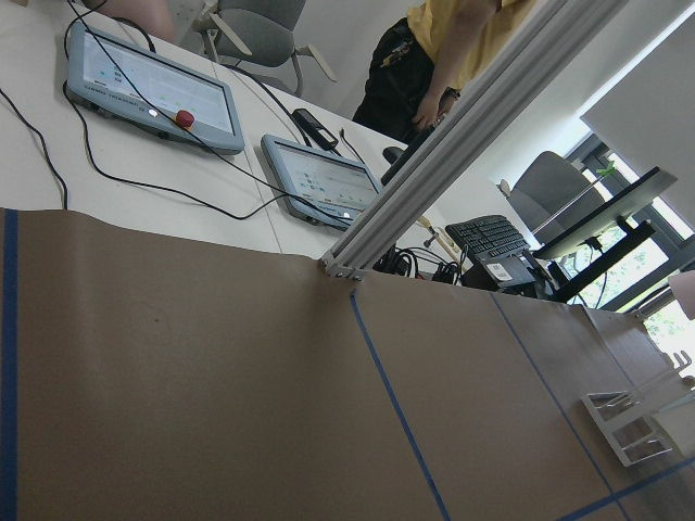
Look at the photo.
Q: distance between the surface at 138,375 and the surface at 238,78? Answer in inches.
35.9 in.
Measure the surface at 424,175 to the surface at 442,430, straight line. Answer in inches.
12.4 in.
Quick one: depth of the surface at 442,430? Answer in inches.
24.8 in.
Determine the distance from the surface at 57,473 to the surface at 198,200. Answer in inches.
20.4 in.
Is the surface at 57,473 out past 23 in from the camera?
Nope.
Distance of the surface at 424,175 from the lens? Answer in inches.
23.5 in.
